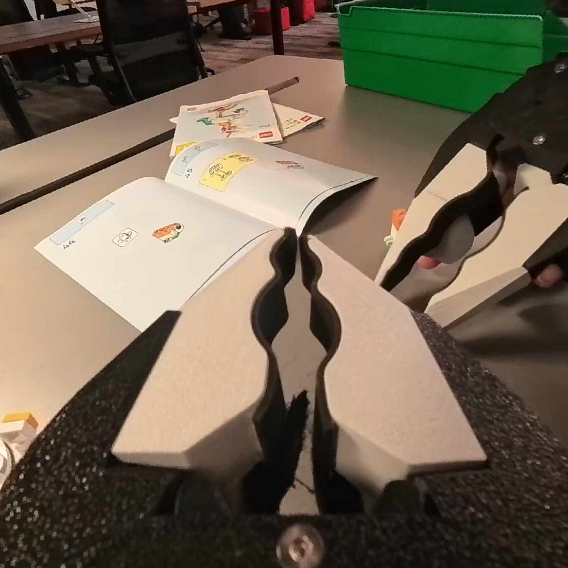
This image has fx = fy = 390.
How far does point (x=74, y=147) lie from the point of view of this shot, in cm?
around 48.7 cm

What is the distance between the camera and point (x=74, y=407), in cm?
around 7.4 cm

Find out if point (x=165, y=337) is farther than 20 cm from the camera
no

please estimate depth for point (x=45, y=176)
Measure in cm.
around 42.9 cm

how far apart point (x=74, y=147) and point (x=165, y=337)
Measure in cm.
around 49.5 cm

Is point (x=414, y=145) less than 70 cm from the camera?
yes

